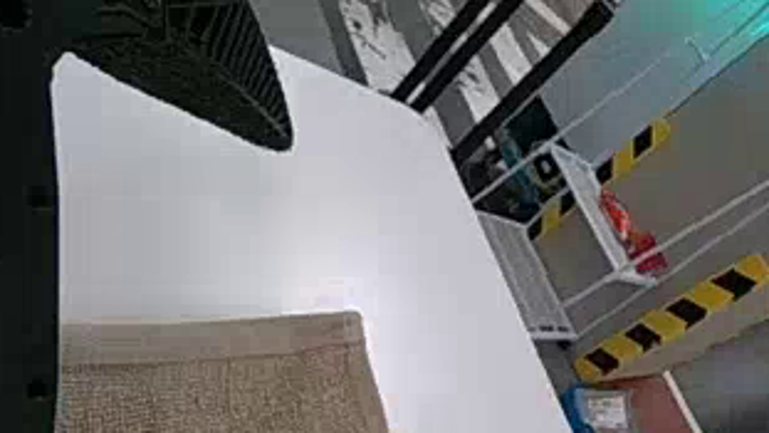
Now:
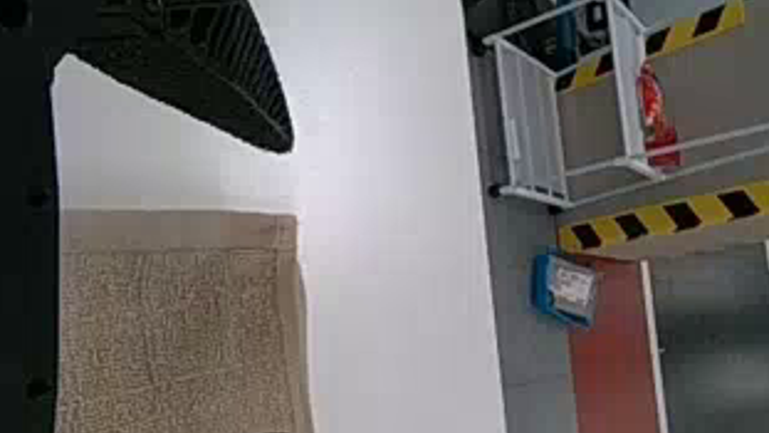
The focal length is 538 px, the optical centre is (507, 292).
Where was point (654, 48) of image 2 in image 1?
[604, 177]
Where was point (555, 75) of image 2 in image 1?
[525, 227]
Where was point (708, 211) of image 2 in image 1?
[709, 299]
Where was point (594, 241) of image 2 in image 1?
[612, 362]
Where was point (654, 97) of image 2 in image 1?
[620, 214]
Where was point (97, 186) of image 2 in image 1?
[171, 319]
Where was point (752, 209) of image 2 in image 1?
[749, 283]
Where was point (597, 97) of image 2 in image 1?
[569, 231]
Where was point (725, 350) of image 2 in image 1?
out of view
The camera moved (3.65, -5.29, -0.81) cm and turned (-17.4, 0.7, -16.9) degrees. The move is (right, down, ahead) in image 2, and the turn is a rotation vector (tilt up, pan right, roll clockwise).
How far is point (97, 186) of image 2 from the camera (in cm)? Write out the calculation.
Same point in image 1: (171, 319)
Lens distortion: small
Corrected for the turn = (171, 319) rotated by (17.4, -0.7, 16.9) degrees = (173, 45)
Parallax in y = 45 - 186 = -141 px
Pixels from centre = 45 - 292 = -247 px
Depth = (focal length * move down - pixels from centre * move ahead) / parallax = (538 * (-5.29) - (-247) * (-0.81)) / (-141) = (-2846.02 - 200.07) / (-141) = -3046.09 / (-141) = 21.6 cm
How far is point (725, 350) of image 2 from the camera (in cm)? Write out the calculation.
Same point in image 1: out of view, so can't triangulate
Estimated depth ~ 406.4 cm
